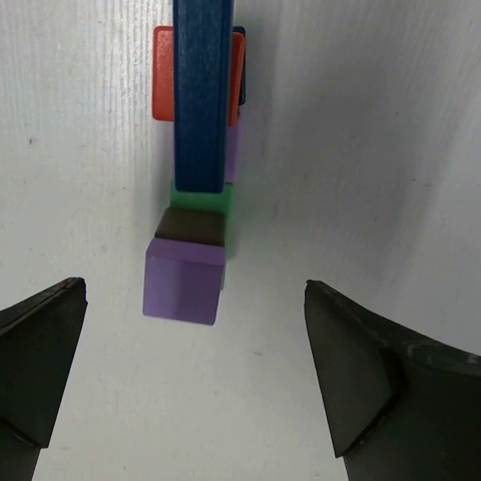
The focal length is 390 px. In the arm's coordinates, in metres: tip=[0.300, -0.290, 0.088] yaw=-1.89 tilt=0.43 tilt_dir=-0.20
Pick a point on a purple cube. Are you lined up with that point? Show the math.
Purple cube: pixel (182, 288)
Spot straight below the gripper: (193, 281)
Gap right in the image ~ -0.005 m
Gap up in the image ~ -0.003 m
Image right, in the arm's axes = (cos(yaw), sin(yaw)) = (cos(-1.89), sin(-1.89)) = (-0.314, -0.949)
Image up, in the arm's axes = (-sin(yaw), cos(yaw)) = (0.949, -0.314)
Move = gap right * image right + gap up * image up = -0.005 * (-0.314, -0.949) + (-0.003) * (0.949, -0.314) = (-0.001, 0.006) m
Goal = tip + move = (0.300, -0.290) + (-0.001, 0.006) = (0.299, -0.284) m
Length of the move = sqrt((-0.001)**2 + 0.006**2) = 0.006 m
Lined up (within 0.02 m)? 0.006 < 0.02, so yes
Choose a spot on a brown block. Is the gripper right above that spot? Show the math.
Brown block: pixel (191, 222)
Spot straight below the gripper: (193, 281)
Gap right in the image ~ -0.004 m
Gap up in the image ~ 0.015 m
Image right, in the arm's axes = (cos(yaw), sin(yaw)) = (cos(-1.89), sin(-1.89)) = (-0.314, -0.949)
Image up, in the arm's axes = (-sin(yaw), cos(yaw)) = (0.949, -0.314)
Move = gap right * image right + gap up * image up = -0.004 * (-0.314, -0.949) + 0.015 * (0.949, -0.314) = (0.015, -0.001) m
Goal = tip + move = (0.300, -0.290) + (0.015, -0.001) = (0.315, -0.291) m
Length of the move = sqrt(0.015**2 + (-0.001)**2) = 0.015 m
Lined up (within 0.02 m)? 0.015 < 0.02, so yes
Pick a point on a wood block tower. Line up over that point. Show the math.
Wood block tower: pixel (198, 149)
Spot straight below the gripper: (193, 281)
Gap right in the image ~ 0.004 m
Gap up in the image ~ 0.056 m
Image right, in the arm's axes = (cos(yaw), sin(yaw)) = (cos(-1.89), sin(-1.89)) = (-0.314, -0.949)
Image up, in the arm's axes = (-sin(yaw), cos(yaw)) = (0.949, -0.314)
Move = gap right * image right + gap up * image up = 0.004 * (-0.314, -0.949) + 0.056 * (0.949, -0.314) = (0.052, -0.021) m
Goal = tip + move = (0.300, -0.290) + (0.052, -0.021) = (0.352, -0.311) m
Length of the move = sqrt(0.052**2 + (-0.021)**2) = 0.056 m
Lined up before the move (within 0.02 m)? 0.056 >= 0.02, so no
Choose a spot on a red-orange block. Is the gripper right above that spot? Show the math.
Red-orange block: pixel (162, 75)
Spot straight below the gripper: (193, 281)
Gap right in the image ~ -0.011 m
Gap up in the image ~ 0.074 m
Image right, in the arm's axes = (cos(yaw), sin(yaw)) = (cos(-1.89), sin(-1.89)) = (-0.314, -0.949)
Image up, in the arm's axes = (-sin(yaw), cos(yaw)) = (0.949, -0.314)
Move = gap right * image right + gap up * image up = -0.011 * (-0.314, -0.949) + 0.074 * (0.949, -0.314) = (0.074, -0.013) m
Goal = tip + move = (0.300, -0.290) + (0.074, -0.013) = (0.374, -0.303) m
Length of the move = sqrt(0.074**2 + (-0.013)**2) = 0.075 m
Lined up (within 0.02 m)? 0.075 >= 0.02, so no
